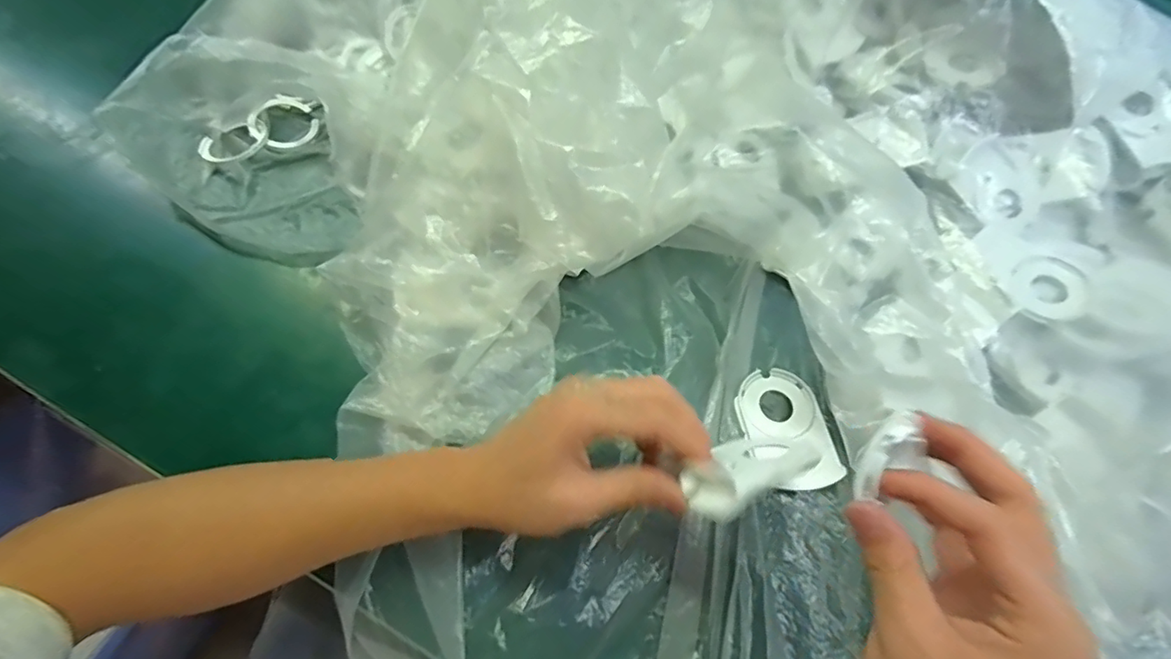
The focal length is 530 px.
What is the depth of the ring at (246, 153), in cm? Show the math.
Opposite edges: (197, 154), (268, 130)
Physical size: about 5.8 cm
Apparent size = sqrt((268 - 197)^2 + (154 - 130)^2) = 75 px
Distance = focal length * physical size / apparent size = 530 * 5.8 / 75 = 41.0 cm
